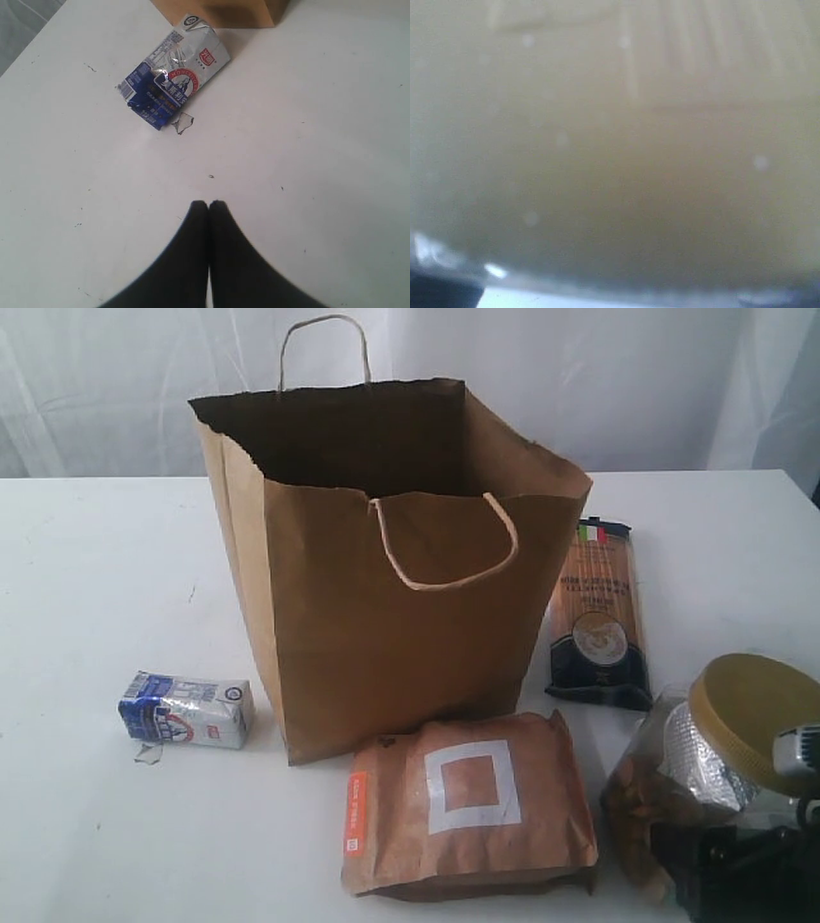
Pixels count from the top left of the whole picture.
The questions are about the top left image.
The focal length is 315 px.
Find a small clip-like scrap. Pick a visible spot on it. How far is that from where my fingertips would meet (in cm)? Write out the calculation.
Where the fingertips would meet: at (208, 223), depth: about 12.0 cm
Small clip-like scrap: at (184, 124), depth: about 30.2 cm
Forward = object depth - fingertip depth = 30.2 - 12.0 = 18.2 cm
Right of the fingertips: about -2.1 cm
Down from the fingertips: about -4.7 cm
Straight-line distance = sqrt(forward^2 + right^2 + down^2) = sqrt(18.2^2 + (-2.1)^2 + (-4.7)^2) = 18.9 cm
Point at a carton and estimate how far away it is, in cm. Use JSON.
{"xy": [173, 80], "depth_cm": 28.2}
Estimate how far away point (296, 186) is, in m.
0.22
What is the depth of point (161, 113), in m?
0.30
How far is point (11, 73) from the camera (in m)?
0.61
